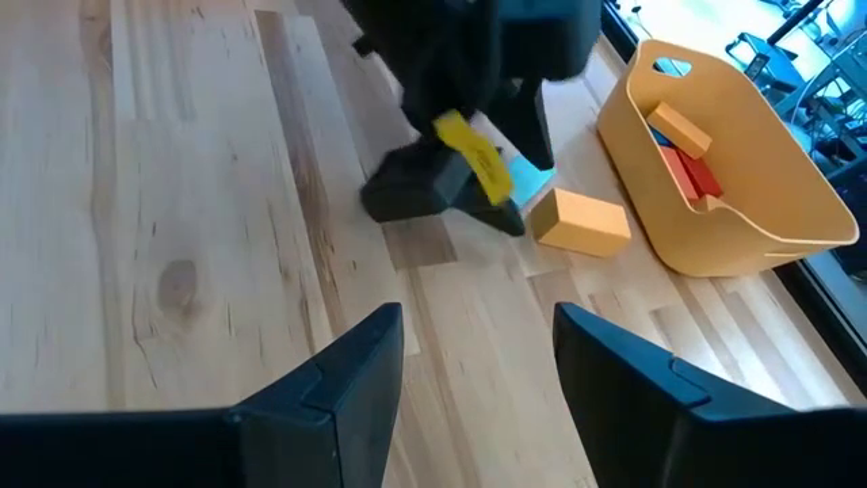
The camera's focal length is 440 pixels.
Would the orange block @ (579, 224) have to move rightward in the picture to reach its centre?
no
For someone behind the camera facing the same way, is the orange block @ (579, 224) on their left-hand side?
no
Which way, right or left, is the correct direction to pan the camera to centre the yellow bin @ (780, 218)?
right
